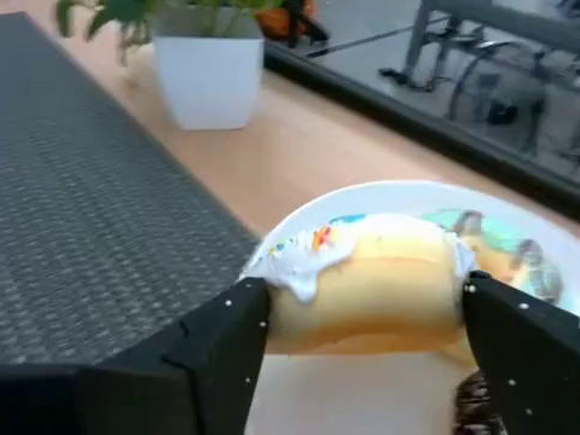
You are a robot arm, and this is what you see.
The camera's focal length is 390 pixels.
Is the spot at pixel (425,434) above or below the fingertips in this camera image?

In the camera image, the spot at pixel (425,434) is below the fingertips.

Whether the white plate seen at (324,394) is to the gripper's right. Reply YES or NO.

NO

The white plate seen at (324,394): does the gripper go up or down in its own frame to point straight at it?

It's down.

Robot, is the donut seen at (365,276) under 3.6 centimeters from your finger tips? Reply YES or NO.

YES

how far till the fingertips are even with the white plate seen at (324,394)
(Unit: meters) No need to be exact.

0.02 meters along the approach axis.

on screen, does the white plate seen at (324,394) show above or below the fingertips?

In the 2D image, the white plate seen at (324,394) is below the fingertips.

